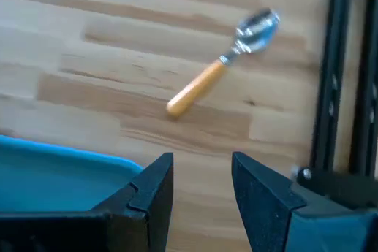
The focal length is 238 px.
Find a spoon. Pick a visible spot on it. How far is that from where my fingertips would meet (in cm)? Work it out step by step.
Where the fingertips would meet: pixel (205, 161), depth ≈ 10.9 cm
Spoon: pixel (226, 58), depth ≈ 32.9 cm
Forward = object depth - fingertip depth = 32.9 - 10.9 = 22.0 cm
Right of the fingertips ≈ 5.0 cm
Down from the fingertips ≈ -10.5 cm
Total distance = sqrt(forward^2 + right^2 + down^2) = sqrt(22.0^2 + 5.0^2 + (-10.5)^2) = 24.9 cm
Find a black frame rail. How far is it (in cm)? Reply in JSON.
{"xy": [367, 87], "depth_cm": 31.8}
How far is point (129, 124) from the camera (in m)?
0.318
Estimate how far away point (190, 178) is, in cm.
31.5
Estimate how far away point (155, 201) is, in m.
0.064
